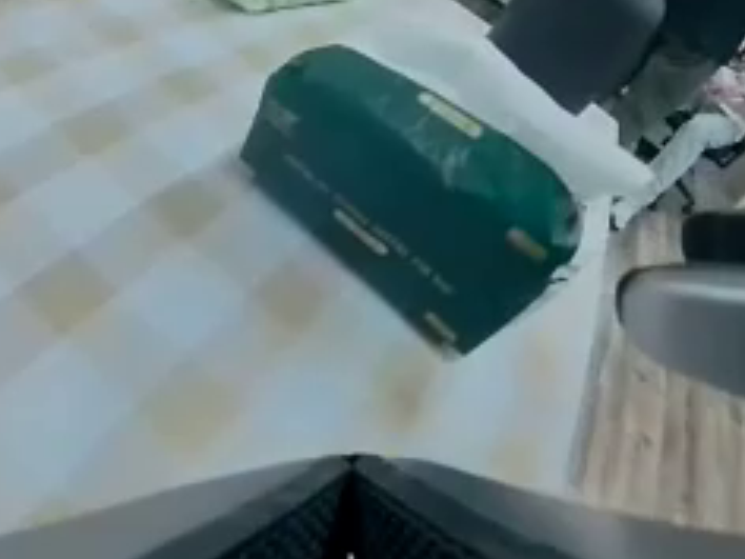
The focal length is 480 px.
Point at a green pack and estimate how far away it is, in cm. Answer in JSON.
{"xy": [456, 222], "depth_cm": 20.2}
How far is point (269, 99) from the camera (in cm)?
22.9
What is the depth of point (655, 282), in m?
0.117
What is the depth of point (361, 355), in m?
0.221
